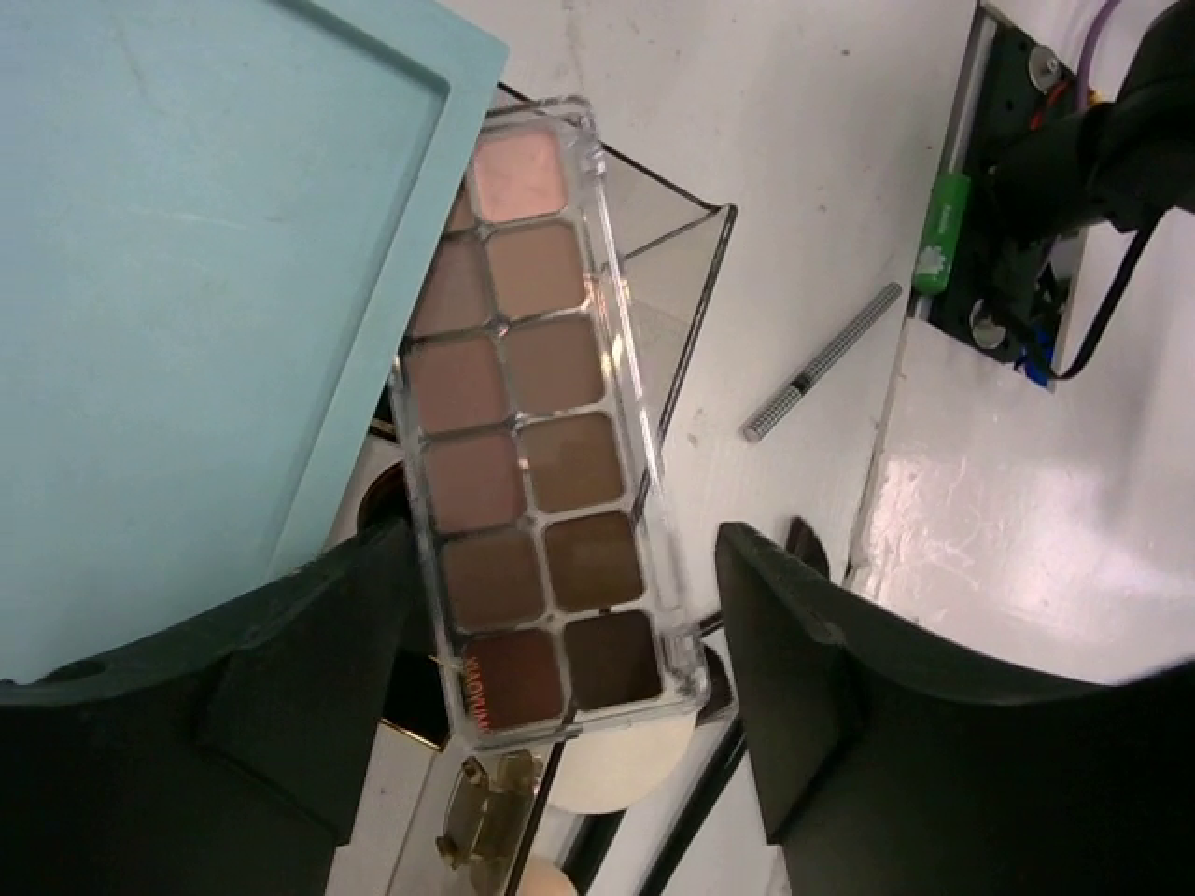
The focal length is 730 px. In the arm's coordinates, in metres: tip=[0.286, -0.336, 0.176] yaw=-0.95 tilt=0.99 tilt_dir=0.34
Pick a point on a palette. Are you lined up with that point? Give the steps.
Palette: pixel (566, 633)
Where the gripper would land if it went straight down: (572, 537)
Error right in the image ≈ -0.001 m
Error up in the image ≈ -0.020 m
Image right, in the arm's axes = (cos(yaw), sin(yaw)) = (cos(-0.95), sin(-0.95)) = (0.582, -0.813)
Image up, in the arm's axes = (-sin(yaw), cos(yaw)) = (0.813, 0.582)
Move = error right * image right + error up * image up = -0.001 * (0.582, -0.813) + (-0.020) * (0.813, 0.582) = (-0.017, -0.011) m
Target = tip + move = (0.286, -0.336) + (-0.017, -0.011) = (0.269, -0.347) m
Length of the move = sqrt((-0.017)^2 + (-0.011)^2) = 0.02025 m
Lined up (within 0.02 m)? 0.02025 >= 0.02, so no
